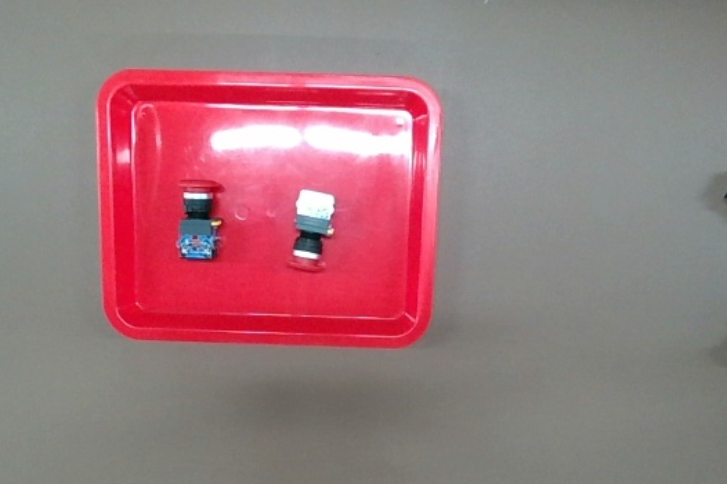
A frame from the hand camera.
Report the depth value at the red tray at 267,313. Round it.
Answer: Approx. 0.57 meters
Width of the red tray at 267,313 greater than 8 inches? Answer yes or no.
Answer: Yes
